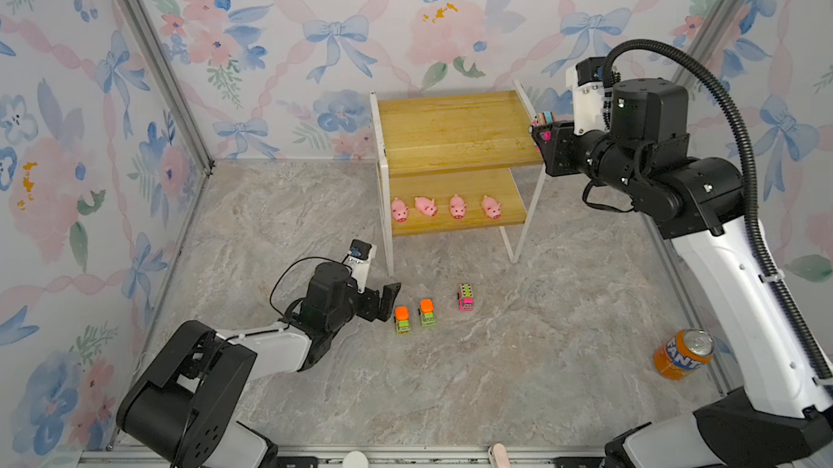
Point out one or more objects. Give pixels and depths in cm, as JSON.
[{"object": "pink green toy truck", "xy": [467, 303], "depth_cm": 94.4}, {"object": "pink toy pig", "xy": [491, 207], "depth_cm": 89.7}, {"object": "pink eraser block", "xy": [499, 452], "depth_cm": 75.6}, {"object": "white round cap", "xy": [356, 465], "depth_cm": 70.6}]
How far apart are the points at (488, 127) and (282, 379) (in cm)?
61.6
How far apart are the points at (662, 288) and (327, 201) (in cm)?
79.8
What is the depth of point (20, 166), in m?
0.630
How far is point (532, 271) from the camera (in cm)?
101.7
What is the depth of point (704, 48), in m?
0.958
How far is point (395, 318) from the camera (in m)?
0.926
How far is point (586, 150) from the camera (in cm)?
55.1
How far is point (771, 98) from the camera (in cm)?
82.0
